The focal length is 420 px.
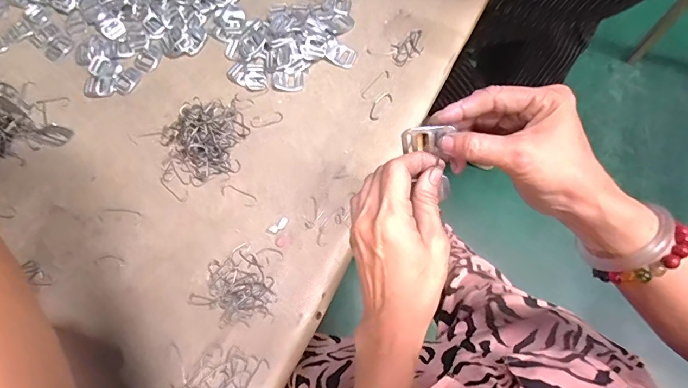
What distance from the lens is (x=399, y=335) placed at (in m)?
0.27

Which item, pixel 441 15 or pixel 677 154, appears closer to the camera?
pixel 441 15

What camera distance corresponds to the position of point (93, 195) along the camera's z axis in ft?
1.59

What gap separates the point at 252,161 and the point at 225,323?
0.18 m

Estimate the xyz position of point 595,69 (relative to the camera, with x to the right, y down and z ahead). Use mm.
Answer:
(823, -408, 1365)

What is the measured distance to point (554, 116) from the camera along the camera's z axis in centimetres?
26.9

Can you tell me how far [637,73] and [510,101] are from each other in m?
1.46

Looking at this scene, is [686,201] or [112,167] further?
[686,201]

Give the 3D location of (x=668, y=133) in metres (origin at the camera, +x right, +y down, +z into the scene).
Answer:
(1.060, -0.196, 1.364)

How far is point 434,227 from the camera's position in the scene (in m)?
0.28

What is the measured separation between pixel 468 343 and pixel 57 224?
50.6 centimetres

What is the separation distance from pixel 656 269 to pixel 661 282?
15 mm

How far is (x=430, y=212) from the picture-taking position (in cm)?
28.7

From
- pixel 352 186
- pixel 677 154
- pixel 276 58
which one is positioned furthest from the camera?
pixel 677 154

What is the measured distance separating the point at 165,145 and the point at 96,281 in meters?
0.17

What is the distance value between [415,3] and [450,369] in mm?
462

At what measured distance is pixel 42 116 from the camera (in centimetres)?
53.6

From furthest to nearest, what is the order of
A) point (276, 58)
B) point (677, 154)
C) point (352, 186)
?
point (677, 154)
point (276, 58)
point (352, 186)

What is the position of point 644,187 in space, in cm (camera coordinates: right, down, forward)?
(104.8, -2.4, 145.3)

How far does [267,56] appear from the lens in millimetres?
537

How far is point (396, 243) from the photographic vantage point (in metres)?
0.27

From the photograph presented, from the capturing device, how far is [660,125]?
135.1 centimetres

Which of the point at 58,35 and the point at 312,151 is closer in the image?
the point at 312,151
